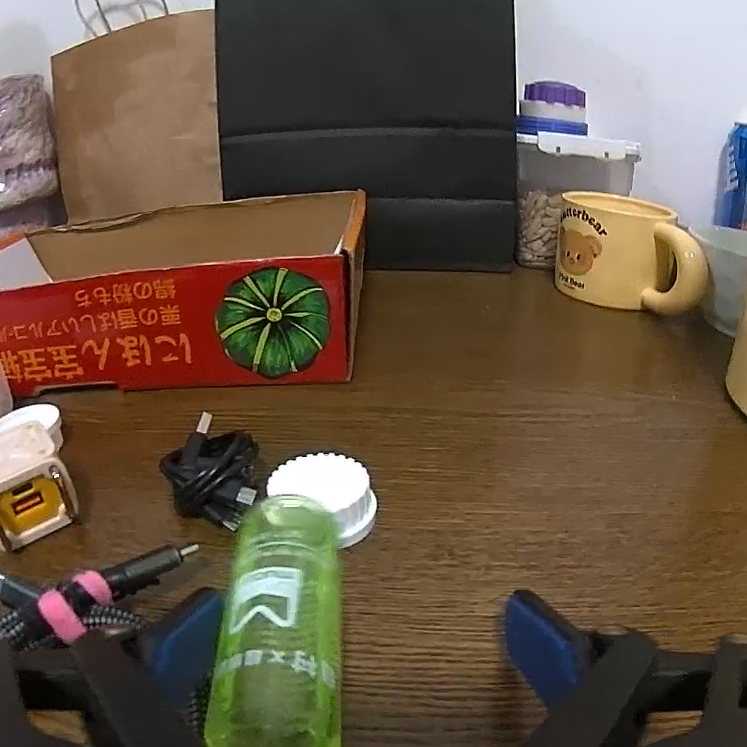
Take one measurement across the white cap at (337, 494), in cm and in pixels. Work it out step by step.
Real size ≈ 4.0 cm
Opposite edges: (287, 460), (374, 520)
Apparent size = sqrt((374 - 287)^2 + (520 - 460)^2) = 106 px
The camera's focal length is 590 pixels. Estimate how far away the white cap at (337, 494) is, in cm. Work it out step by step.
Depth = focal length * real size / apparent size = 590 * 4.0 / 106 = 22.3 cm
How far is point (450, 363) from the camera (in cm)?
33.2
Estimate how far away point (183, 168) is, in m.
0.502
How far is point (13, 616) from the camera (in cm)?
15.3
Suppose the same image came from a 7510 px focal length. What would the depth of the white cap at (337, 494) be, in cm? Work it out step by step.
Depth = focal length * real size / apparent size = 7510 * 4.0 / 106 = 283.4 cm
